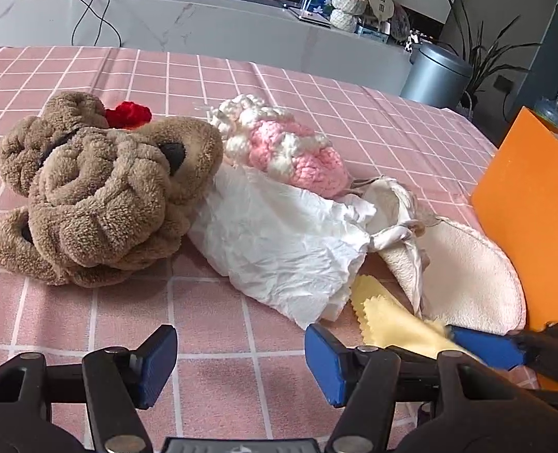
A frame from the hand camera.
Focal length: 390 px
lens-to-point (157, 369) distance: 10.1 cm
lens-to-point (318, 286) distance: 19.9 cm
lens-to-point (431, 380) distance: 8.5 cm
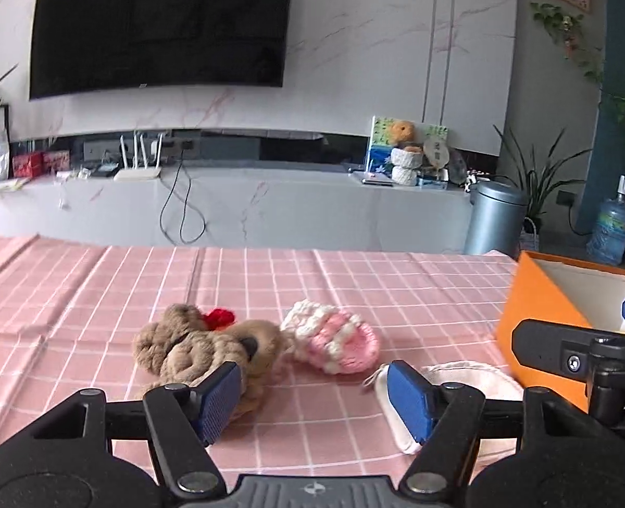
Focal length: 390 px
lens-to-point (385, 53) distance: 162.7 cm
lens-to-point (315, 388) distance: 33.9 cm
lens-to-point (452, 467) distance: 6.0 cm
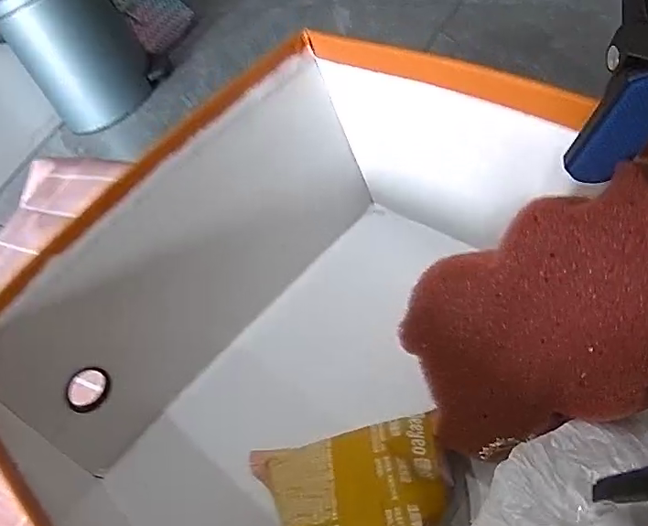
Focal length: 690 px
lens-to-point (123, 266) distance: 27.6 cm
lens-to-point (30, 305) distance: 25.4 cm
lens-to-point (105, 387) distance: 28.2 cm
